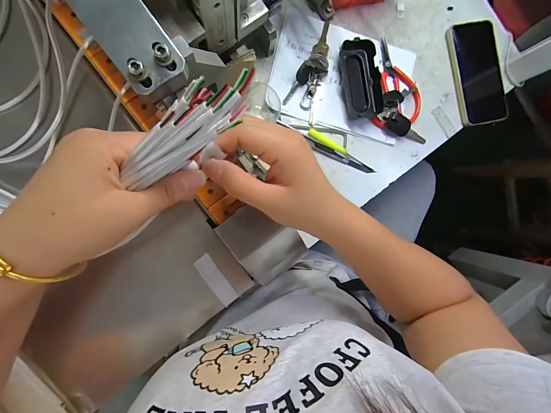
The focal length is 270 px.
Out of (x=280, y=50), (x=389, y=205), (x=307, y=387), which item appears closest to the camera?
(x=307, y=387)

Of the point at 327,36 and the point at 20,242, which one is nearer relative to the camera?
the point at 20,242

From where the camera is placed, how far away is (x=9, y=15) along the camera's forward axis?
0.25 m

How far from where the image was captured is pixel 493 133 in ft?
4.10

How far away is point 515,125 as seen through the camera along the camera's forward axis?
1165mm

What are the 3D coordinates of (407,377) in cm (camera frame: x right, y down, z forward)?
(8.8, 11.4, 18.3)

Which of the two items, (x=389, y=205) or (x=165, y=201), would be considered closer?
(x=165, y=201)

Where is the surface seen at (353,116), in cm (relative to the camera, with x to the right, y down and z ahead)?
(11.9, -13.7, 41.8)

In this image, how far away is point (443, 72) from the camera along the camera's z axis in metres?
0.44

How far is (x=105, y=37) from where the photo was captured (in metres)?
0.18

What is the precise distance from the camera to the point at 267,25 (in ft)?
1.16

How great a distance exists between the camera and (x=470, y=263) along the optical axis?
2.981ft

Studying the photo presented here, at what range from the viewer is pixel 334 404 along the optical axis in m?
0.17

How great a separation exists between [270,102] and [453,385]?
1.194 feet

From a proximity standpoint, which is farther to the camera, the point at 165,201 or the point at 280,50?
the point at 280,50

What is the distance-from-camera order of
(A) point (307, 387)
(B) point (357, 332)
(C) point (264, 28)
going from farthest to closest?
(C) point (264, 28) → (B) point (357, 332) → (A) point (307, 387)

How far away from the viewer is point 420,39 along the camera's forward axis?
434 millimetres

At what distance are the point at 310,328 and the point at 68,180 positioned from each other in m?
0.20

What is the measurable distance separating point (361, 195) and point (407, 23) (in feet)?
0.92

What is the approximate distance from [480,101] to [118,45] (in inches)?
22.34

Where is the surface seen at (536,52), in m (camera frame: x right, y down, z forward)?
(0.397, -0.235, 0.419)

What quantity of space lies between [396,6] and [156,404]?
0.57 meters

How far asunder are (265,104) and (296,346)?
1.037 feet
